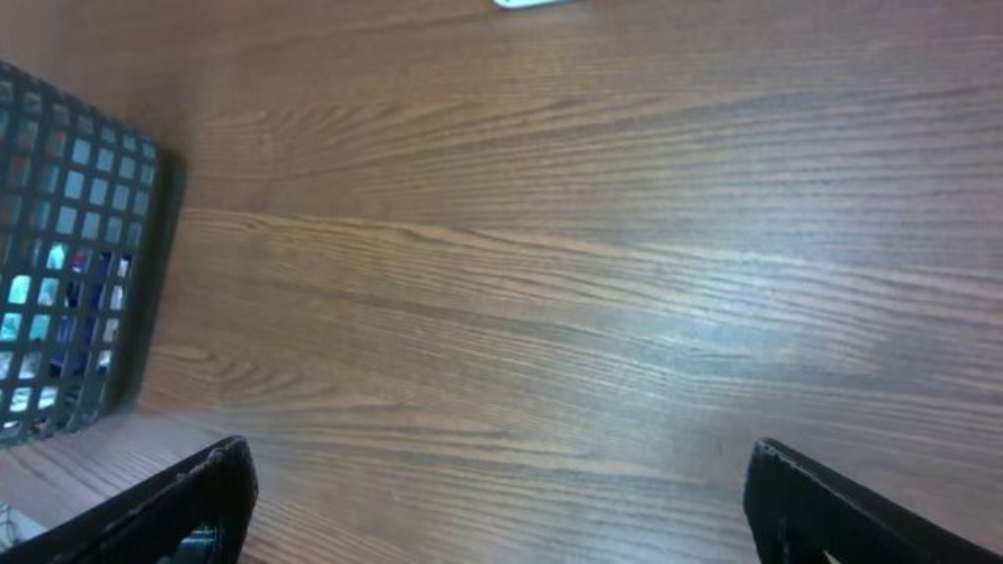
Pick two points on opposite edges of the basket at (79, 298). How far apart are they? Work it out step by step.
Physical size ≈ 34.9 cm
Opposite edges: (91, 105), (91, 423)
Apparent size = 423 − 105 = 318 px
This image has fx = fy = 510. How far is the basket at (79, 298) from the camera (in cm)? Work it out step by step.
Distance from the camera = focal length × physical size ÷ apparent size = 510 × 34.9 ÷ 318 = 56.0 cm
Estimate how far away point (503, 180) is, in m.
0.450
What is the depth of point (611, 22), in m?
0.429
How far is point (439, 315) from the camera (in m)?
0.457
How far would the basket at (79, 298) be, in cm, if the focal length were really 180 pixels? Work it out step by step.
Distance from the camera = focal length × physical size ÷ apparent size = 180 × 34.9 ÷ 318 = 19.8 cm
